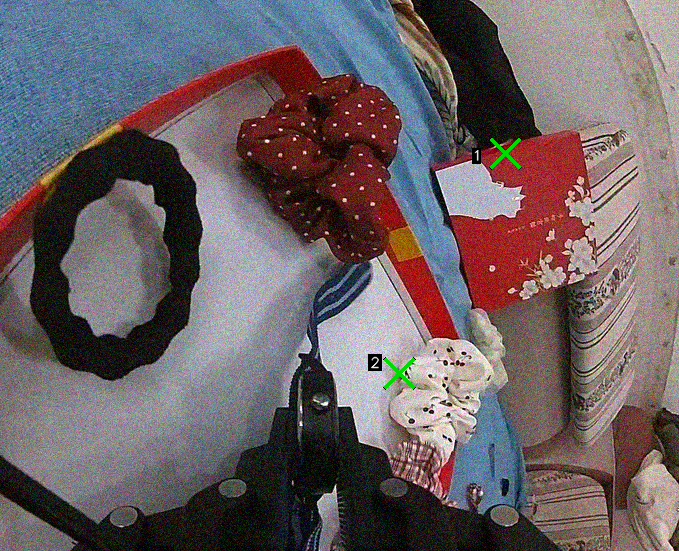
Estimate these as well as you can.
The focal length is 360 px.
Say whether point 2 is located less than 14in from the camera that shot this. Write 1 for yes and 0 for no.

1

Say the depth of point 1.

around 16.4in

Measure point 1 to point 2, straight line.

around 13.7in

